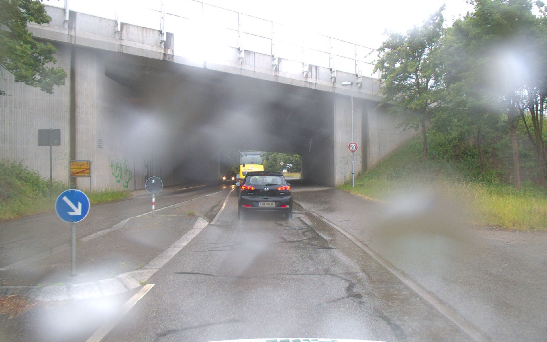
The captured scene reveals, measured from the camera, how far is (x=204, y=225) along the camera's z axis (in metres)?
12.4

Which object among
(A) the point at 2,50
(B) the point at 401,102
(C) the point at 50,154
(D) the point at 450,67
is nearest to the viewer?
(A) the point at 2,50

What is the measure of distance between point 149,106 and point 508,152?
2628cm

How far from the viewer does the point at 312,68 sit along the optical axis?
3195cm

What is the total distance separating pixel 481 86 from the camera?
19.5 meters

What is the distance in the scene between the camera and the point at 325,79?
107 ft

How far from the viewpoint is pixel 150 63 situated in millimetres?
26870

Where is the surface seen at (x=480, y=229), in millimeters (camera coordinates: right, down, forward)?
(5207, 1493, 11809)

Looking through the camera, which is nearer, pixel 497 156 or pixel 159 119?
pixel 497 156

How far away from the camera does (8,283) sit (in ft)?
18.0

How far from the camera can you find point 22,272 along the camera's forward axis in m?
5.64

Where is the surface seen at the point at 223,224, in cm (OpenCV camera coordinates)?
(-156, 154, 1318)

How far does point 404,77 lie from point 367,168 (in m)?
7.88

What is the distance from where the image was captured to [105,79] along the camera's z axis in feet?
85.8

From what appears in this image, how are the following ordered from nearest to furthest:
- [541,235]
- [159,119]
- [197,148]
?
[541,235]
[159,119]
[197,148]

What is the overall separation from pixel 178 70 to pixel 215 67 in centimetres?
242

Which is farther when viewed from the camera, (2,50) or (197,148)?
(197,148)

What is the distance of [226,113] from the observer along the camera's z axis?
4298 cm

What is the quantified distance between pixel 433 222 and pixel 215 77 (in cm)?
2029

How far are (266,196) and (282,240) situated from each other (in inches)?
51.9

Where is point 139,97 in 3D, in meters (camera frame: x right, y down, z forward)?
(-9.78, -4.75, 32.55)

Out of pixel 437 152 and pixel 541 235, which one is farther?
pixel 437 152

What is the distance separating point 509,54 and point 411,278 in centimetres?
1379
